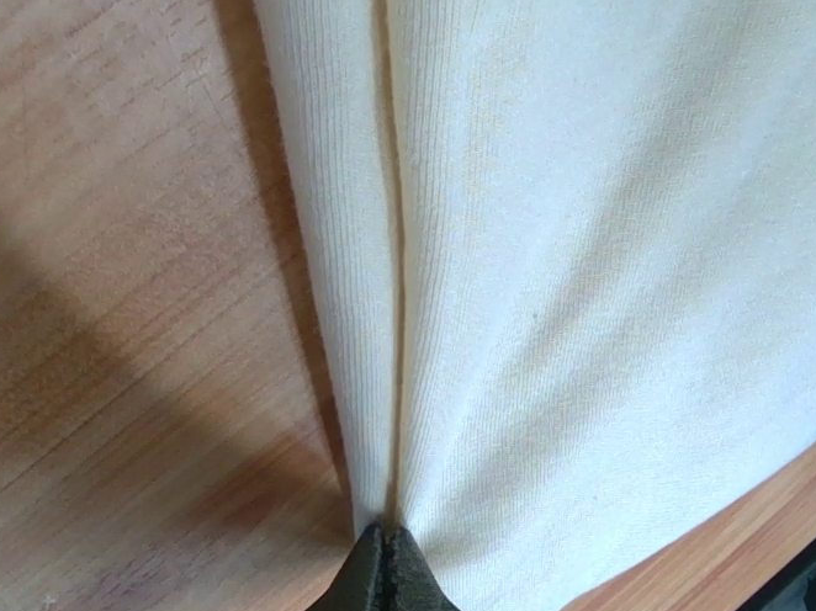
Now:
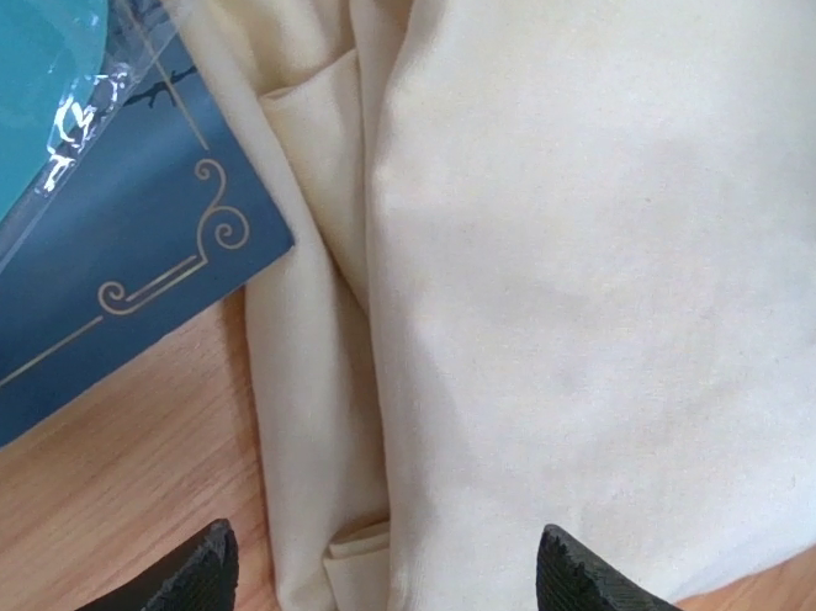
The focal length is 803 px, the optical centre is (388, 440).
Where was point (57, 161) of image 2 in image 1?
out of view
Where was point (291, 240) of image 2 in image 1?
out of view
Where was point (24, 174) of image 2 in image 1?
out of view
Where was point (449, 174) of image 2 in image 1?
out of view
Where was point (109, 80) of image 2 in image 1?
out of view
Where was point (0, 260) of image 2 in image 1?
out of view
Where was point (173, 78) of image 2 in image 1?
out of view
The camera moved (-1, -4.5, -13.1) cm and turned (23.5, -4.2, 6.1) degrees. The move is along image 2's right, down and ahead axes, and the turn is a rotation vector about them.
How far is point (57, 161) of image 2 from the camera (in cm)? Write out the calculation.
Same point in image 1: out of view, so can't triangulate
Depth ≈ 13.6 cm
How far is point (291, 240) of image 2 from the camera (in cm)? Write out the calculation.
Same point in image 1: out of view, so can't triangulate
Depth ≈ 15.9 cm
